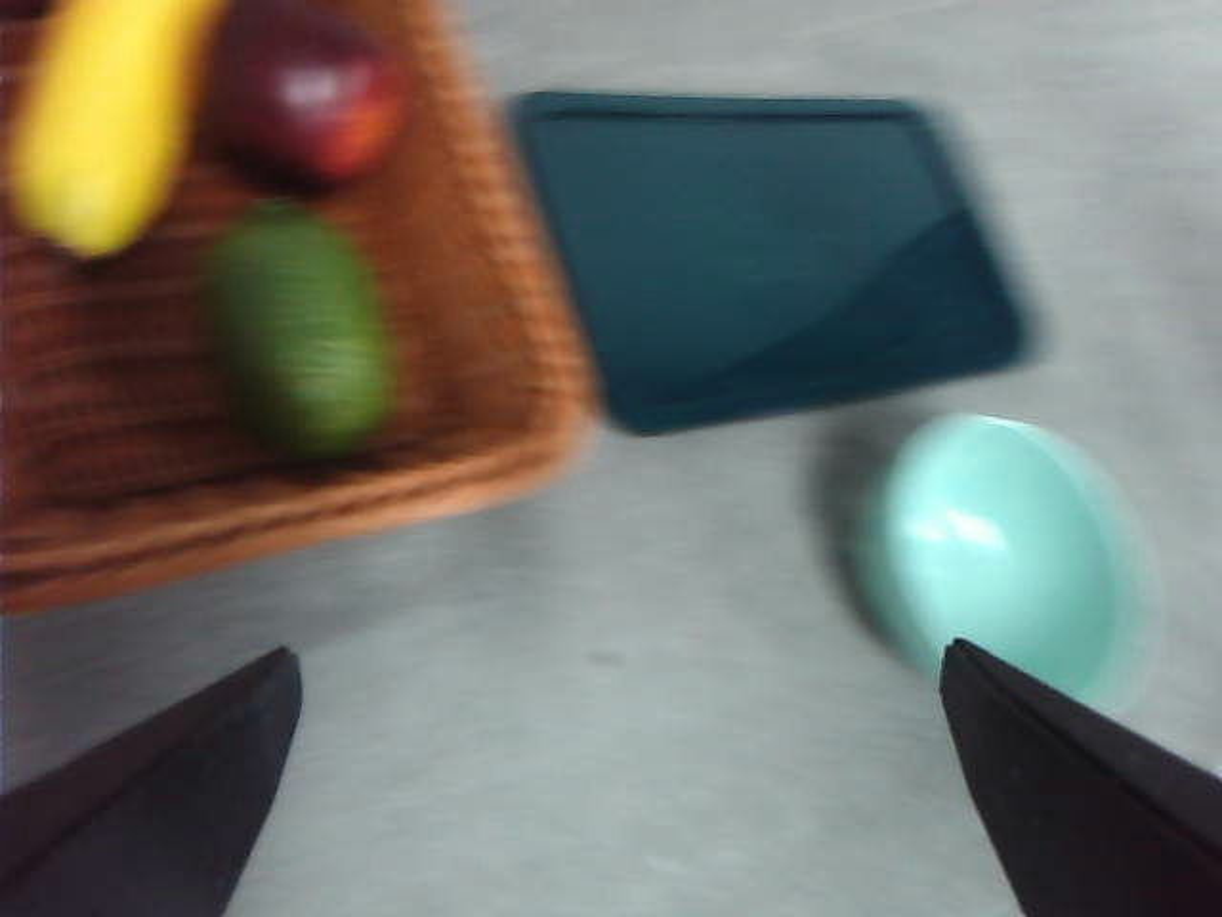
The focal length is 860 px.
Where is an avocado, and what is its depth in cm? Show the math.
Pixel: (291, 295)
Endpoints: (261, 204), (336, 456)
Size in pixels = sqrt((336 - 261)^2 + (456 - 204)^2) = 263 px
Physical size: about 8.4 cm
Distance = focal length * physical size / size in pixels = 860 * 8.4 / 263 = 27.5 cm
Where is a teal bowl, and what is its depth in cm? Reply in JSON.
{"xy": [995, 543], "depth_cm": 40.2}
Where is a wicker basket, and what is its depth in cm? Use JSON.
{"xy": [134, 482], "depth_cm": 27.5}
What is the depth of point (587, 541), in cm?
33.6
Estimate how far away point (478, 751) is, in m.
0.30
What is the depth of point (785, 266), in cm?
41.5
